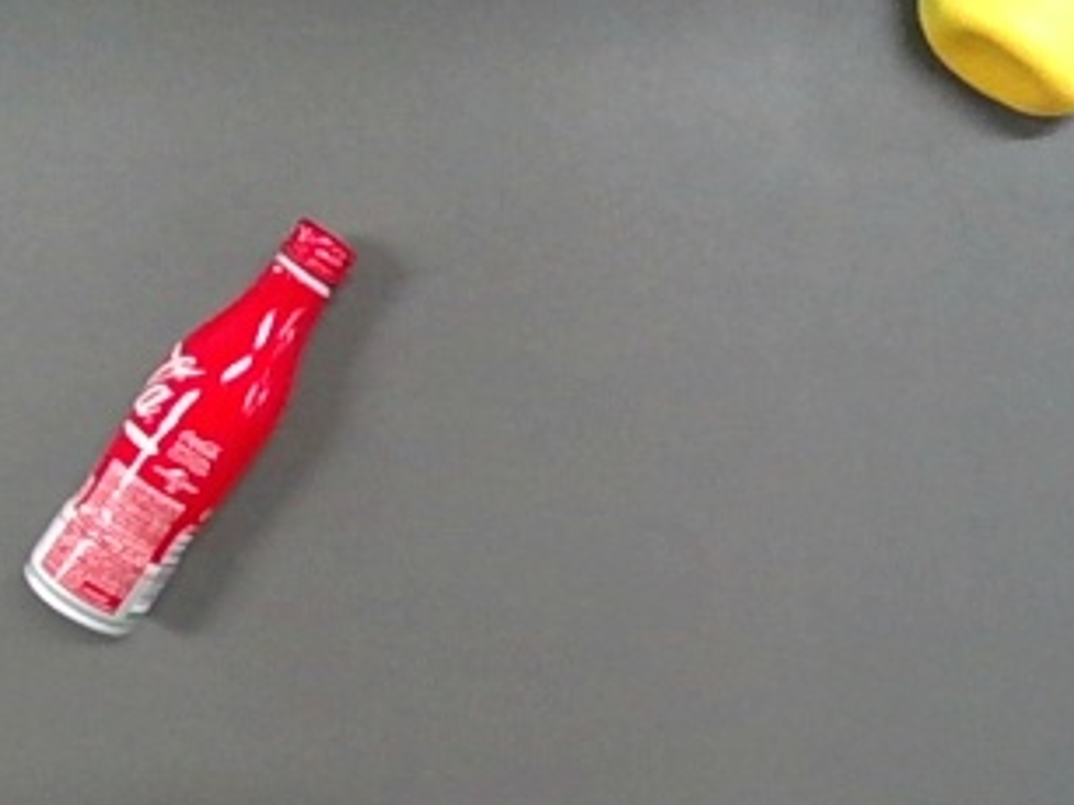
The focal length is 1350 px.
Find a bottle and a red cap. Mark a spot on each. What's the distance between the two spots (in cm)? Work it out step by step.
Bottle: at (201, 421), depth ≈ 53.1 cm
Red cap: at (309, 246), depth ≈ 54.0 cm
Gap across the image ≈ 8.2 cm
Depth gap = 54.0 - 53.1 = 0.9 cm
Distance = sqrt(gap across the image^2 + depth gap^2) = sqrt(8.2^2 + 0.9^2) = 8.2 cm
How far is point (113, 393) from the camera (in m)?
0.580
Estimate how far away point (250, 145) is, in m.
0.568
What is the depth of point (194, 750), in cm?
59.6
